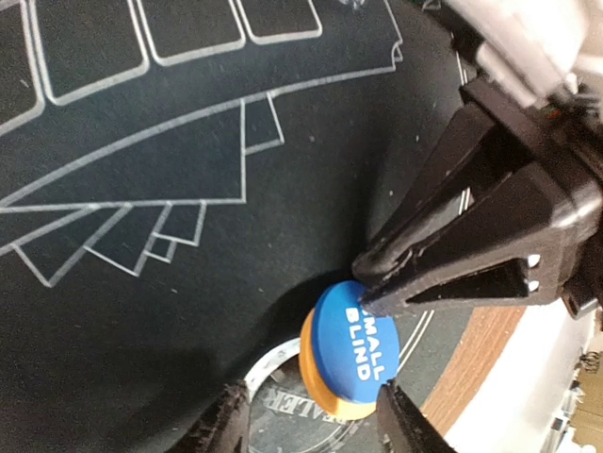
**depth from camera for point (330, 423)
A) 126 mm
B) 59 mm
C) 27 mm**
A

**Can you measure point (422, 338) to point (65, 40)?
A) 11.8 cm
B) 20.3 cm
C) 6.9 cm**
B

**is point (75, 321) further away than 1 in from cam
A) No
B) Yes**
B

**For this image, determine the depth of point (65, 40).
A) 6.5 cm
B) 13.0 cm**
A

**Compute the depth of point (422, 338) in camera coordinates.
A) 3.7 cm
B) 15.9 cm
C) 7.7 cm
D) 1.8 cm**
B

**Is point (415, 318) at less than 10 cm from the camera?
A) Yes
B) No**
B

